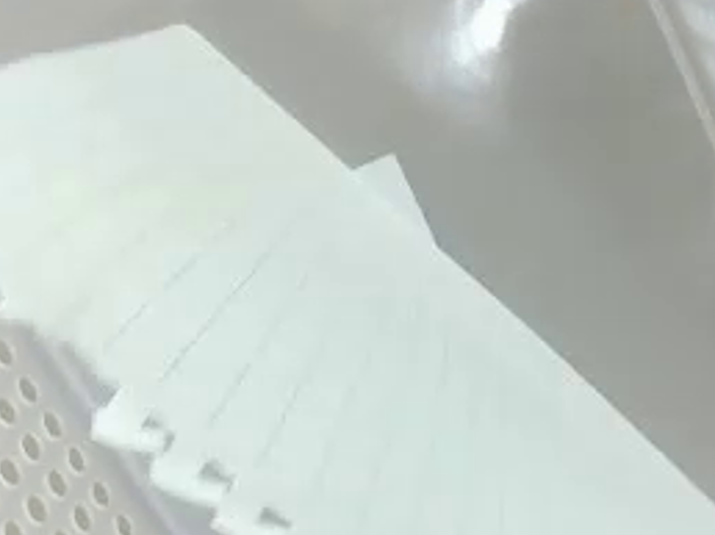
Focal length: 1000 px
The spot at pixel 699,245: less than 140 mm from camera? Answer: No
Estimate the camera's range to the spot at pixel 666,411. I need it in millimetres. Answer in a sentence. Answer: The camera is 243 mm from the spot at pixel 666,411.
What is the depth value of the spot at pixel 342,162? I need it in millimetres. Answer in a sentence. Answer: That's 235 mm.
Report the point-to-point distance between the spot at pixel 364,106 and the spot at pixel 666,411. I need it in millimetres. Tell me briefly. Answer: About 106 mm.
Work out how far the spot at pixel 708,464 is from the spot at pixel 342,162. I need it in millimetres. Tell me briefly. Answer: Around 120 mm, point to point.
